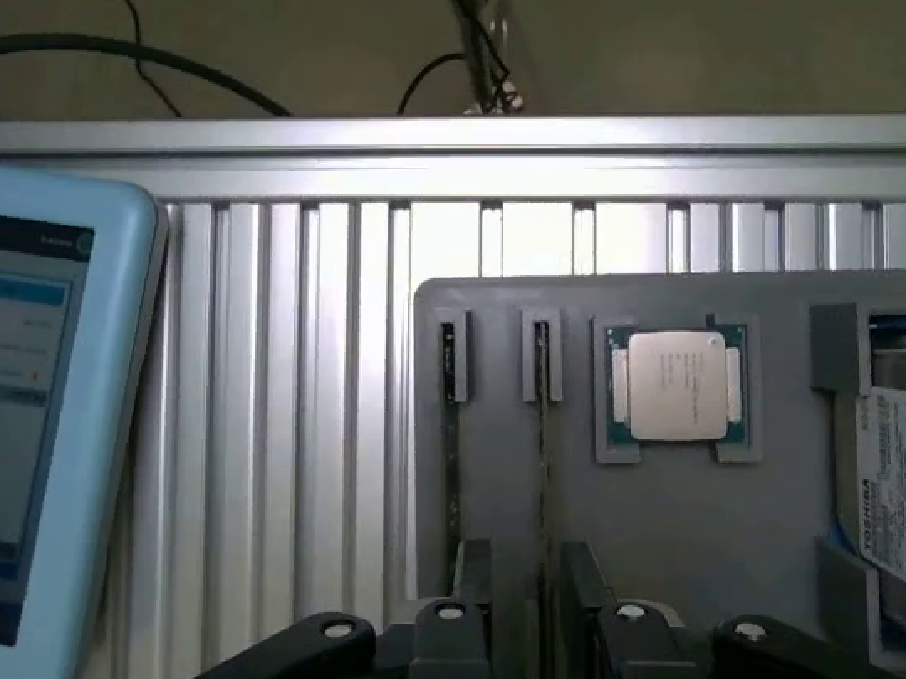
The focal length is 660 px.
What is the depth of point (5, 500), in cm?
25.5
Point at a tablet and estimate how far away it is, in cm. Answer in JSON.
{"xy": [49, 255], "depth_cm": 25.9}
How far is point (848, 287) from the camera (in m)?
0.267
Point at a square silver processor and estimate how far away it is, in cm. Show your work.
Location: (680, 404)
Endpoints: (678, 331), (678, 440)
Size in pixels = 440 - 331 = 109 px
Physical size ≈ 4.2 cm
Depth = focal length · physical size / size in pixels = 660 · 4.2 / 109 = 25.4 cm
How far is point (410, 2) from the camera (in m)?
1.186
